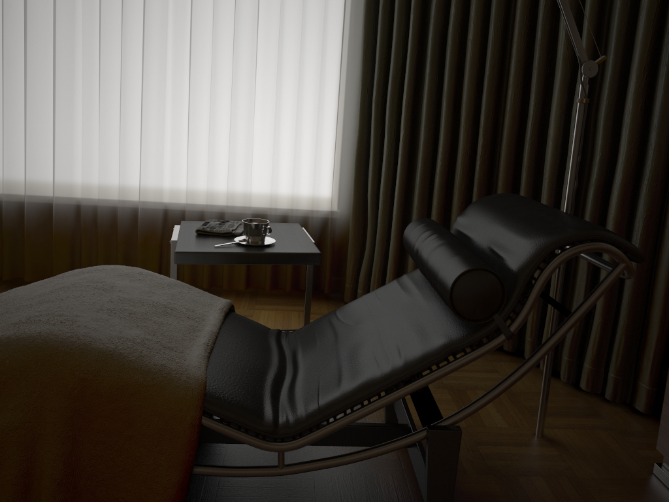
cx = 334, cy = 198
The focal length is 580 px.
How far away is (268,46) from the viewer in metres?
2.92

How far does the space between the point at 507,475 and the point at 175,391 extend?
1.03 metres

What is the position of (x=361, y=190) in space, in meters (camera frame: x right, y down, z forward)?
(0.14, -0.04, 2.94)

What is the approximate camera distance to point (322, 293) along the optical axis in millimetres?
3220

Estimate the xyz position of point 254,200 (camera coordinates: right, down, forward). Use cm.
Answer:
(-42, 1, 305)

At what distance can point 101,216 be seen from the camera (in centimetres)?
296

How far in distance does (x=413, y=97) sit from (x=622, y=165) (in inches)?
37.4

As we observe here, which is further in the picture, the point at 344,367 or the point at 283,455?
the point at 344,367

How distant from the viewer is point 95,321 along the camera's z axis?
132 cm

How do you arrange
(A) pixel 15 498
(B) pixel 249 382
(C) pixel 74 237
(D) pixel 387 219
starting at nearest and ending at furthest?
(A) pixel 15 498, (B) pixel 249 382, (D) pixel 387 219, (C) pixel 74 237

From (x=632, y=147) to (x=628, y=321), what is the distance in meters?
0.63

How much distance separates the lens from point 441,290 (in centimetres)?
131

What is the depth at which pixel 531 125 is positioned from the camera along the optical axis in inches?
92.8

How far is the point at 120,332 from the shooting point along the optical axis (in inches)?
51.7

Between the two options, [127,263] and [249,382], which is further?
[127,263]

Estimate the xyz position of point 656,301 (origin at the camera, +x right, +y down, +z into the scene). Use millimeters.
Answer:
(1134, 361, 2029)

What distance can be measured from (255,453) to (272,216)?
4.83 ft

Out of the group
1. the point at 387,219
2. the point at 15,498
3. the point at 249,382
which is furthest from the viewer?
the point at 387,219

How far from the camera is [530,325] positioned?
2429mm

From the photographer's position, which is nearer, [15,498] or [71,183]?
[15,498]

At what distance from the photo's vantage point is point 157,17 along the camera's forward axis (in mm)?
2846

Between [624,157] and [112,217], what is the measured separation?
2399 millimetres

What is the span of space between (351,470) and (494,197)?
0.90 m
